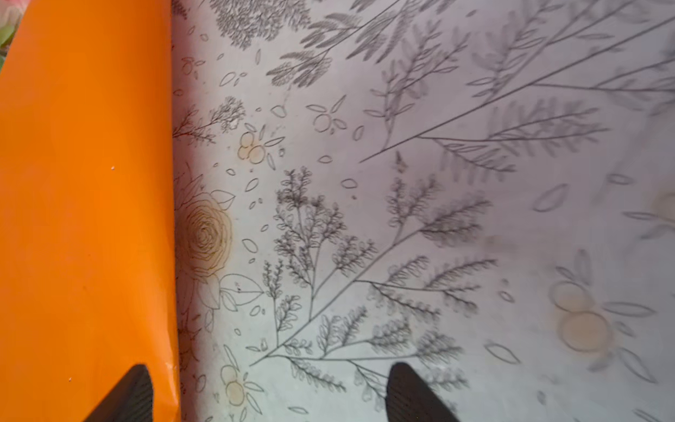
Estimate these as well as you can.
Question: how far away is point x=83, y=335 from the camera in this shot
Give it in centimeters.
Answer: I'd say 17.6 centimeters.

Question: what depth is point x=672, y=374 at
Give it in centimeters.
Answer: It's roughly 12.6 centimeters from the lens.

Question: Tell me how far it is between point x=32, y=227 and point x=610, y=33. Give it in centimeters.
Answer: Roughly 27.5 centimeters.

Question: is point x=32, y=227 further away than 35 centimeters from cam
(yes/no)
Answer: No.

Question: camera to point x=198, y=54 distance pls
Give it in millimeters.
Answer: 194 millimeters.

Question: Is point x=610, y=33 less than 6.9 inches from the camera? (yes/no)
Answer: Yes.

